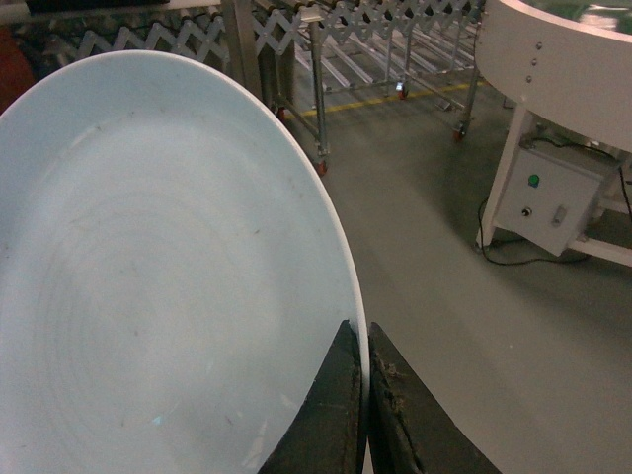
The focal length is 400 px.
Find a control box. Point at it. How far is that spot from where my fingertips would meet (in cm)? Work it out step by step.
Where the fingertips would meet: pixel (357, 335), depth ~ 10.1 cm
Control box: pixel (556, 185), depth ~ 122.8 cm
Forward = object depth - fingertip depth = 122.8 - 10.1 = 112.7 cm
Right of the fingertips ~ 72.3 cm
Down from the fingertips ~ -21.4 cm
Straight-line distance = sqrt(forward**2 + right**2 + down**2) = sqrt(112.7**2 + 72.3**2 + (-21.4)**2) = 135.6 cm
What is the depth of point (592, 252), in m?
1.373
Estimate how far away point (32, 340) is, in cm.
14.3
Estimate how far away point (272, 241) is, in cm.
11.5
